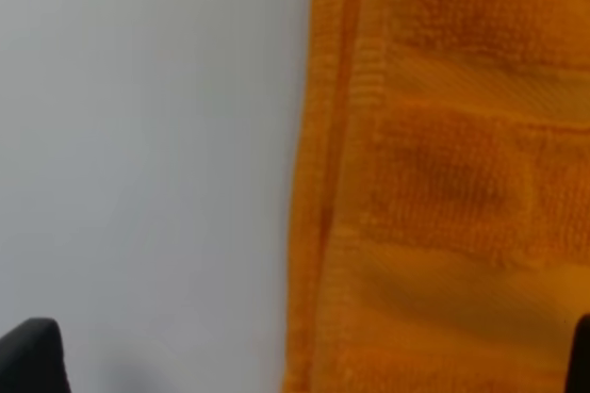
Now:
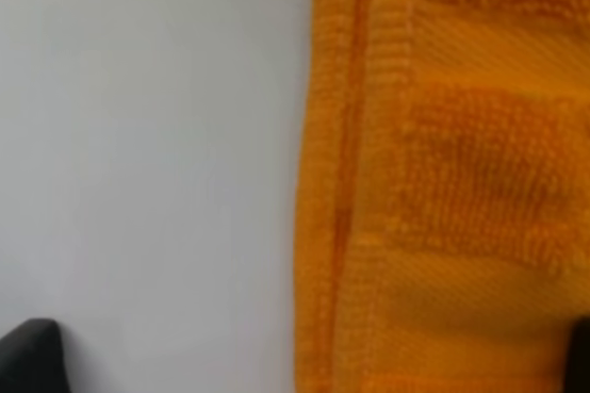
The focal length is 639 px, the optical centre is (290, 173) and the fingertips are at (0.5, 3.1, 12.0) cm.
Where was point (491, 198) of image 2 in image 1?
[443, 198]
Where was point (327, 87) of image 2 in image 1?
[317, 111]
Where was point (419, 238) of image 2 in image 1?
[385, 230]
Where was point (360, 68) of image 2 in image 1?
[343, 96]
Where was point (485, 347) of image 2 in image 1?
[440, 328]
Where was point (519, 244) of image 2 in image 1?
[466, 238]
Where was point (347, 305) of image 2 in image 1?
[327, 285]
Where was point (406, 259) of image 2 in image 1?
[375, 248]
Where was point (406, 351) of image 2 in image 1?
[375, 328]
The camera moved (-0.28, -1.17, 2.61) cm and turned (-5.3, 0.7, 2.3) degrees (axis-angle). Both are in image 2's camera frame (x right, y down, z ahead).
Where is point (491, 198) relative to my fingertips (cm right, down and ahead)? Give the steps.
In image 1: (443, 198)
Lens distortion: small
Without the rotation = (443, 198) rotated by (5.3, -0.7, -2.3) degrees = (435, 133)
Parallax in y = 133 − 198 = -65 px
Pixels from centre = 133 − 173 = -40 px
Depth = (focal length × move down − pixels from centre × move ahead) / parallax = (639 × (-1.17) − (-40) × 2.61) / (-65) = (-747.63 − (-104.4)) / (-65) = -643.23 / (-65) = 9.9 cm
Right of the camera = (x − centre x) × depth / focal length = (491 − 290) × 9.9 / 639 = 3.1 cm
Down from the camera = (y − centre y) × depth / focal length = (198 − 173) × 9.9 / 639 = 0.4 cm
From the fingertips = (right, down, depth) − fingertips = (3.1, 0.4, 9.9) − (0.5, 3.1, 12.0) = (2.6, -2.7, -2.1) cm
Between the fingers? no
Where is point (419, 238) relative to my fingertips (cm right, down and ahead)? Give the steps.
In image 1: (385, 230)
Lens distortion: small
Without the rotation = (385, 230) rotated by (5.3, -0.7, -2.3) degrees = (378, 167)
Parallax in y = 167 − 238 = -71 px
Pixels from centre = 167 − 173 = -6 px
Depth = (focal length × move down − pixels from centre × move ahead) / parallax = (639 × (-1.17) − (-6) × 2.61) / (-71) = (-747.63 − (-15.66)) / (-71) = -731.97 / (-71) = 10.3 cm
Right of the camera = (x − centre x) × depth / focal length = (419 − 290) × 10.3 / 639 = 2.1 cm
Down from the camera = (y − centre y) × depth / focal length = (238 − 173) × 10.3 / 639 = 1.0 cm
From the fingertips = (right, down, depth) − fingertips = (2.1, 1.0, 10.3) − (0.5, 3.1, 12.0) = (1.6, -2.1, -1.7) cm
Between the fingers? no
